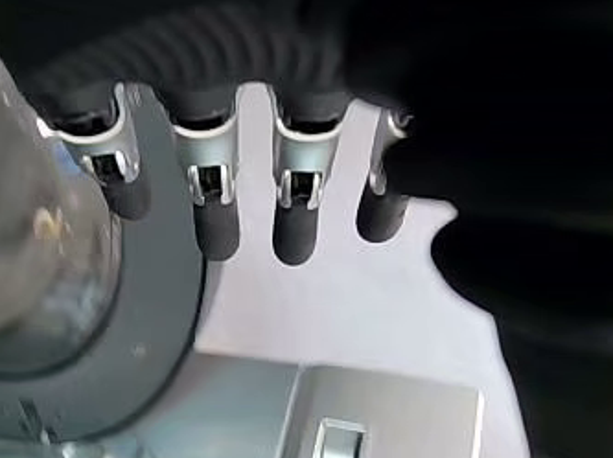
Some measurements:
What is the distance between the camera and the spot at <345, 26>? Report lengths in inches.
Approximately 3 inches.
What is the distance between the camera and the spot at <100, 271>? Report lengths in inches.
Approximately 13 inches.
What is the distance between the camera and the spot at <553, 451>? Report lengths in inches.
Approximately 3 inches.
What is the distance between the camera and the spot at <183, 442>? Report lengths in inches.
Approximately 16 inches.
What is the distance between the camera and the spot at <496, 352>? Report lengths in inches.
Approximately 35 inches.
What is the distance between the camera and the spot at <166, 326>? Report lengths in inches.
Approximately 14 inches.
